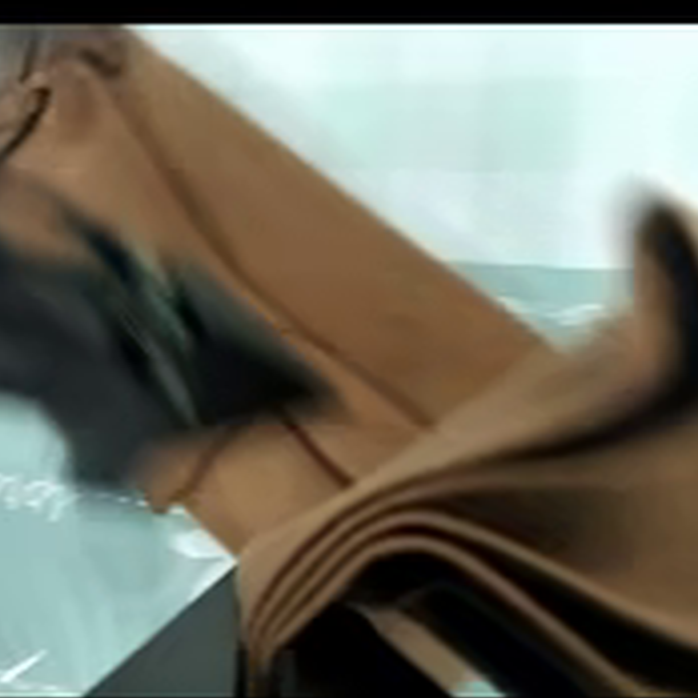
What's the range from the camera to the spot at (6, 563)? Answer in a sentence.
From the look of it, the spot at (6, 563) is 49.7cm from the camera.
the spot at (14, 607) or the spot at (575, 110) nearer to camera
Answer in a sentence.
Of the two, the spot at (14, 607) and the spot at (575, 110), the one nearest the camera is the spot at (575, 110).
Could you estimate how far the spot at (459, 174) is from the camera? Tell me briefly.
The spot at (459, 174) is at a depth of 42.5cm.
How far into the scene is the spot at (503, 266), counting from the camera? Tell me briefly.
From the lens, the spot at (503, 266) is about 41.5cm away.
